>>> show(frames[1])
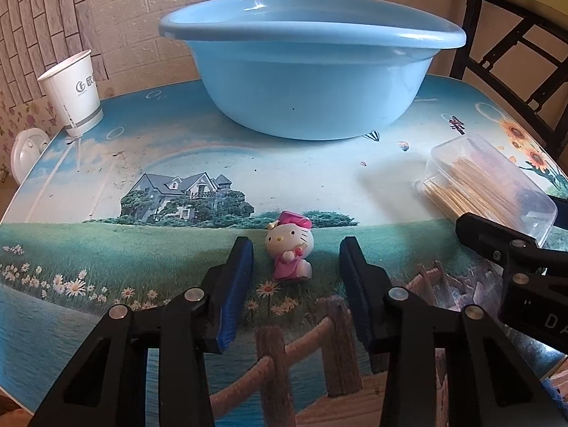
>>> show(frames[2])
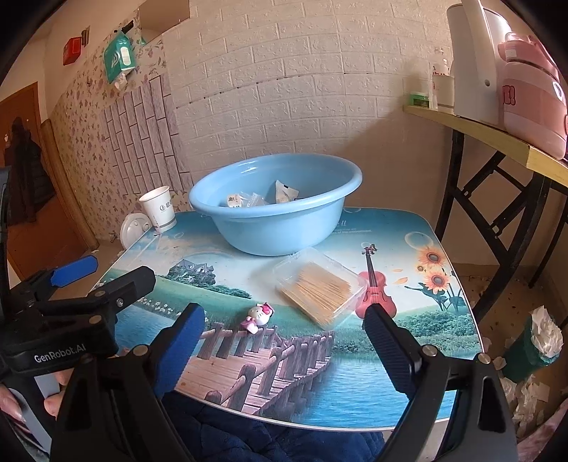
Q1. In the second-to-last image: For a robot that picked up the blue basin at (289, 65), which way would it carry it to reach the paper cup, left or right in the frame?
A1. left

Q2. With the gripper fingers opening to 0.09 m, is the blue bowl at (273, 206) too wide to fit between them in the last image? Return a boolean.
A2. true

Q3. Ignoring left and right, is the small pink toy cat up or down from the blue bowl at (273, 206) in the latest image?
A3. down

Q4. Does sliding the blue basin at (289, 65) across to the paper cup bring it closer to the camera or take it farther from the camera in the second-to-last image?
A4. farther

